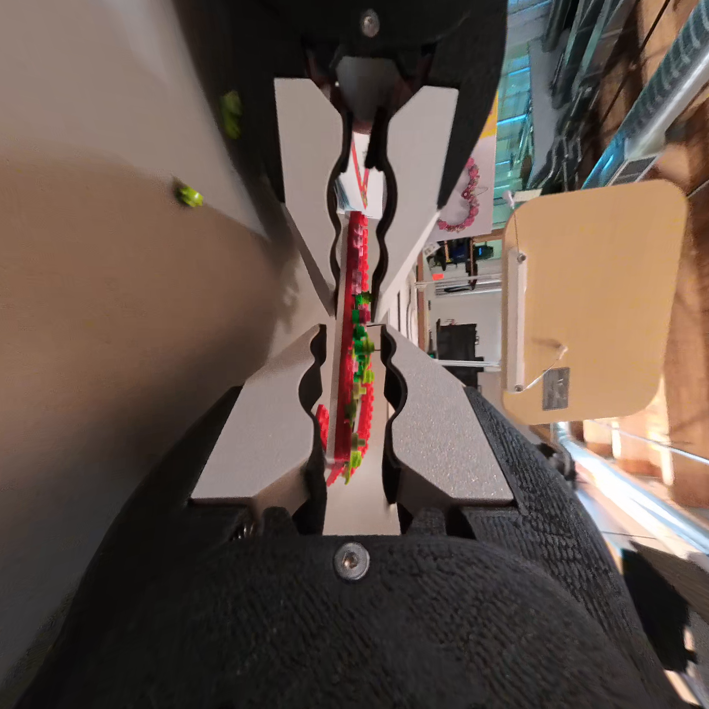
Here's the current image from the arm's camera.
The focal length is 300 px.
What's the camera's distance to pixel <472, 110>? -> 11.0 centimeters
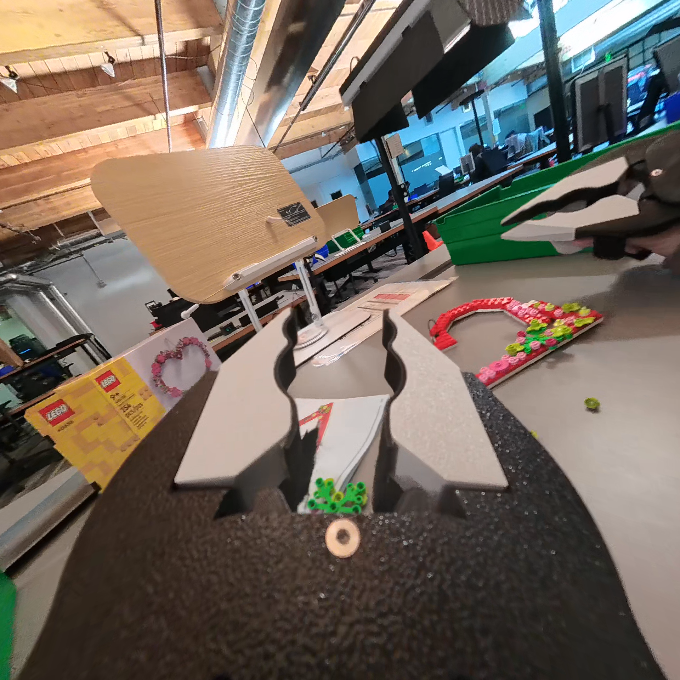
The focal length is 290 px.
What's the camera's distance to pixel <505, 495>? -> 6.0 centimeters
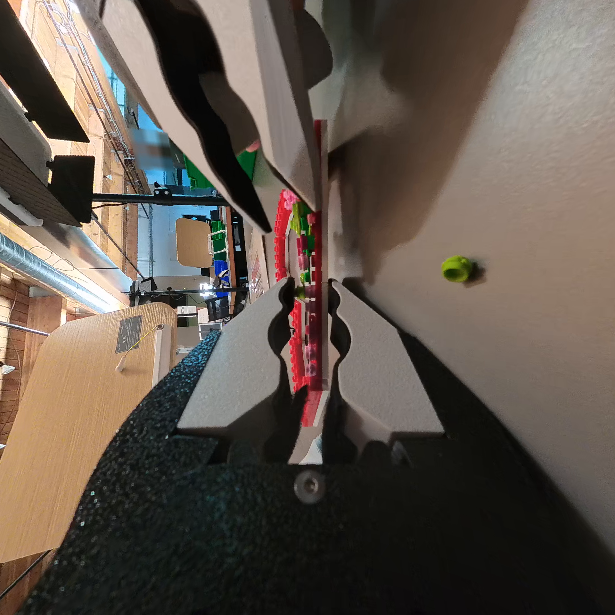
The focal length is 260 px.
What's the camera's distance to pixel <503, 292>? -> 6.4 centimeters
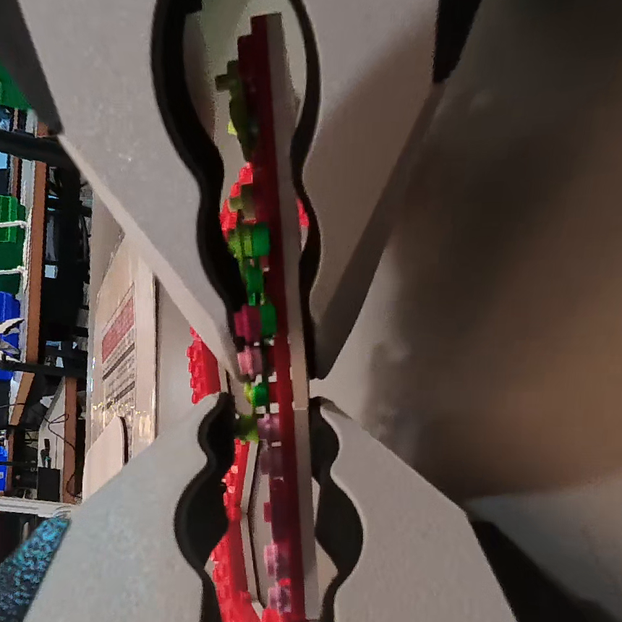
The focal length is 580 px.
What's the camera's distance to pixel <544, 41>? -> 13.3 centimeters
